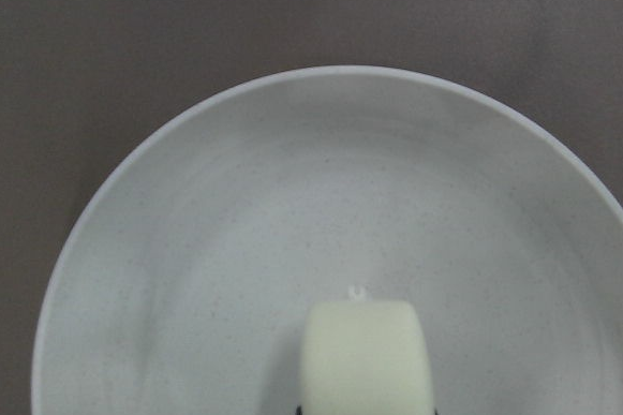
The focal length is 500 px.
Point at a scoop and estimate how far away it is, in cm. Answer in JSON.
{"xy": [366, 370], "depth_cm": 12.2}
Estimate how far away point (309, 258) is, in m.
0.179
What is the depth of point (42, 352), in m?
0.158
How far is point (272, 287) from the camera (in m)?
0.179
